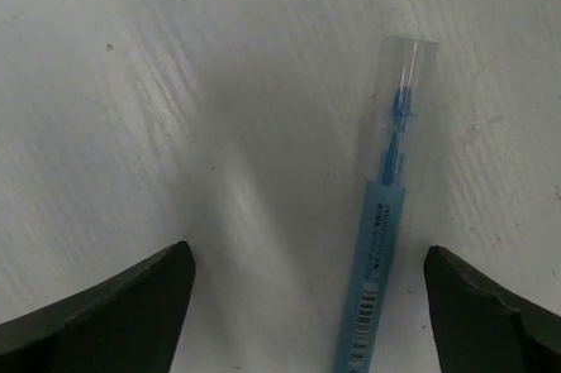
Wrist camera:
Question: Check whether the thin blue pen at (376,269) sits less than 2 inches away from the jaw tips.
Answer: yes

